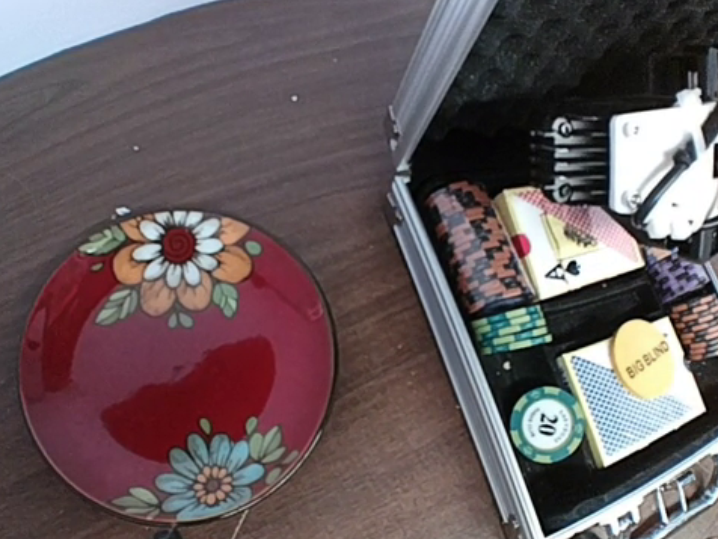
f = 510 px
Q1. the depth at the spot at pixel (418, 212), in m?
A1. 0.277m, roughly.

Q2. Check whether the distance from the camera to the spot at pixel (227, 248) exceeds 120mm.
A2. yes

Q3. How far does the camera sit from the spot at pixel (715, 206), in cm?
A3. 19.0cm or so.

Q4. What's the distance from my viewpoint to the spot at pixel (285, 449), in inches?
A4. That's 8.5in.

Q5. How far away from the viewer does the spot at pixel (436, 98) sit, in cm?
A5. I'd estimate 21.9cm.

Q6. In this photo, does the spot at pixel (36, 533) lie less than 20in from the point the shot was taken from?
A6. yes

